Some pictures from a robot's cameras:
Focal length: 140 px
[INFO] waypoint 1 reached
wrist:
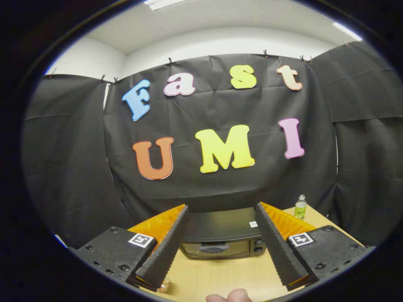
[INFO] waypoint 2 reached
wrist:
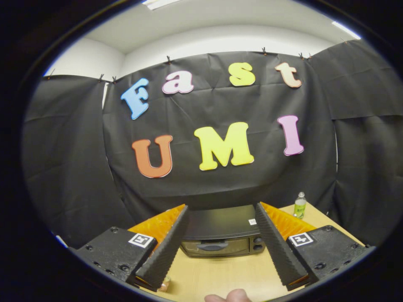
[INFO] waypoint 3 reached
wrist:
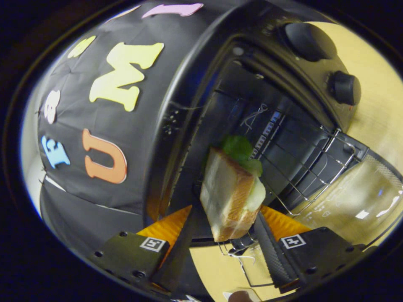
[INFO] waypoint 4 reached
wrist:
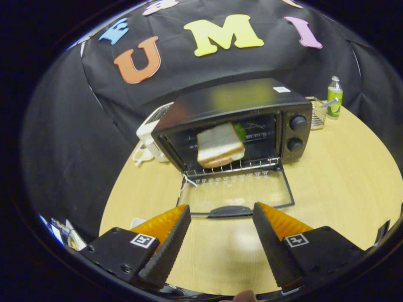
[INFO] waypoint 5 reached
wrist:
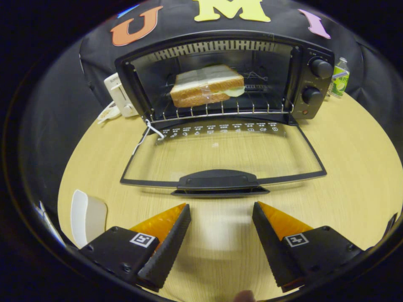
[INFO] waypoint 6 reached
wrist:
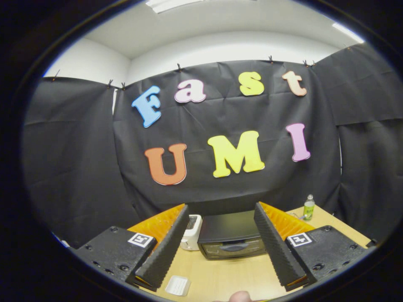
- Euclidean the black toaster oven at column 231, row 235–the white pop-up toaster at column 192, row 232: 19.2 cm
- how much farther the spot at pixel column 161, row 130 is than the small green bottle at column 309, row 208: 51.4 cm
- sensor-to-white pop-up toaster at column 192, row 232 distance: 51.4 cm
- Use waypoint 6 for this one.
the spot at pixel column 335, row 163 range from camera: 74.1 cm
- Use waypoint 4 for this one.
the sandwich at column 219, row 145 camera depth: 27.8 cm
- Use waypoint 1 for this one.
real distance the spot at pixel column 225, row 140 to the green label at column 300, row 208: 63.5 cm
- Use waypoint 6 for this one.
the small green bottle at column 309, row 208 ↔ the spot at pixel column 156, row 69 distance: 182.3 cm
